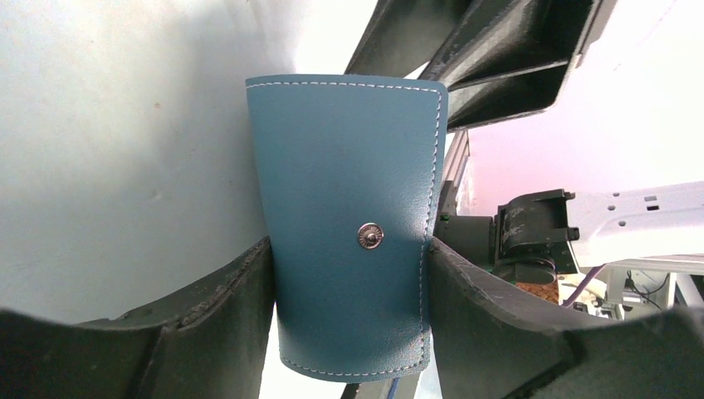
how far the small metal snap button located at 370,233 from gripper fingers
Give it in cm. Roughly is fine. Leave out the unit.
3
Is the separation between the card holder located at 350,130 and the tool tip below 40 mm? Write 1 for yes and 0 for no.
0
